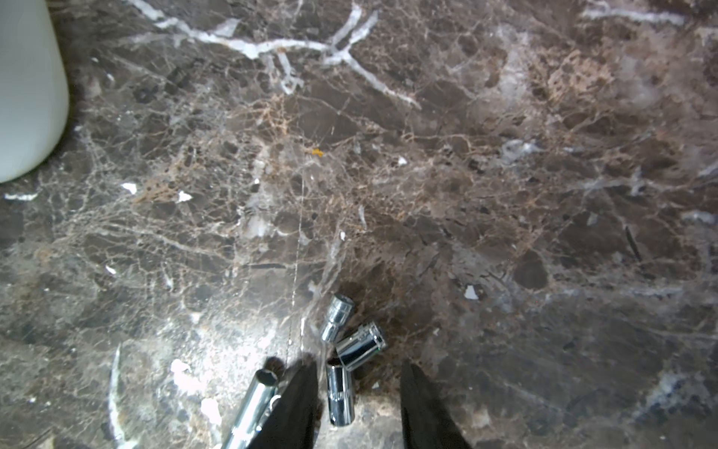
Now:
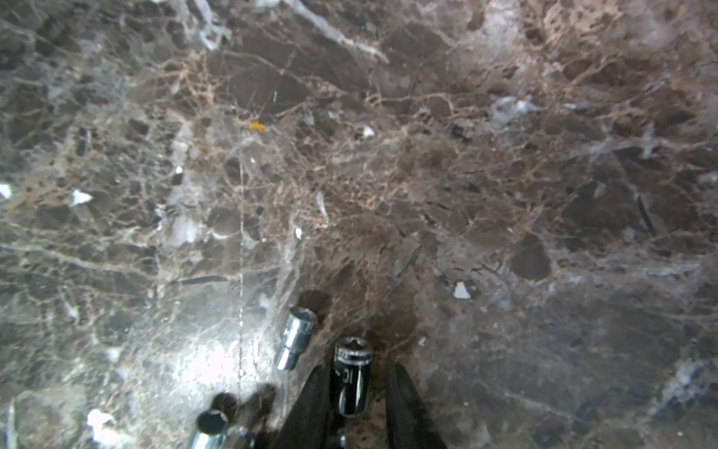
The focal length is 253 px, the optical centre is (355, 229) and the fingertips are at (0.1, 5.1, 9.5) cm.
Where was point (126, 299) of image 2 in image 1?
[208, 275]
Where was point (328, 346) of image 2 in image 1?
[359, 328]
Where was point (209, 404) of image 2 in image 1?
[263, 365]
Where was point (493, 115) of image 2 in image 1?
[503, 154]
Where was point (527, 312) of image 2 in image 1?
[526, 315]
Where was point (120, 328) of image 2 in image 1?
[202, 298]
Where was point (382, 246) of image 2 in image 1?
[407, 250]
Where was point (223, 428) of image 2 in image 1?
[275, 383]
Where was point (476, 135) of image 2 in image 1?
[488, 168]
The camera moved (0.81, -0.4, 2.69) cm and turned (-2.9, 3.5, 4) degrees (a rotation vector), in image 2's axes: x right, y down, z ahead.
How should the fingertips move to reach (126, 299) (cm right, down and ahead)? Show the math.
Match in image 1: (208, 275)
Lens distortion: small
Corrected for the turn = (208, 275) rotated by (2.9, -3.5, -4) degrees = (191, 274)
Disparity in x = 191 - 126 = 65 px
Pixels from centre = 191 - 355 = -164 px
Depth = (focal length * move right - pixels from centre * move ahead) / disparity = (253 * 0.81 - (-164) * 2.69) / 65 = (204.93 - (-441.16)) / 65 = 646.09 / 65 = 9.9 cm
Right of the camera = (x - centre x) * depth / focal length = (126 - 355) * 9.9 / 253 = -9.0 cm
Down from the camera = (y - centre y) * depth / focal length = (299 - 229) * 9.9 / 253 = 2.7 cm
From the fingertips = (right, down, depth) - fingertips = (-9.0, 2.7, 9.9) - (0.1, 5.1, 9.5) = (-9.1, -2.4, 0.4) cm
Is that point where the fingertips would close? no
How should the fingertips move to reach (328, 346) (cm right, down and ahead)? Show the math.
Match in image 1: (359, 328)
Lens distortion: small
Corrected for the turn = (359, 328) rotated by (2.9, -3.5, -4) degrees = (350, 314)
Disparity in y = 314 - 346 = -32 px
Pixels from centre = 314 - 229 = 85 px
Depth = (focal length * move down - pixels from centre * move ahead) / disparity = (253 * (-0.4) - 85 * 2.69) / (-32) = (-101.2 - 228.65) / (-32) = -329.85 / (-32) = 10.3 cm
Right of the camera: about -1.1 cm
Down from the camera: about 4.4 cm
From the fingertips = (right, down, depth) - fingertips = (-1.1, 4.4, 10.3) - (0.1, 5.1, 9.5) = (-1.2, -0.7, 0.8) cm
Is that point where the fingertips would close? maybe
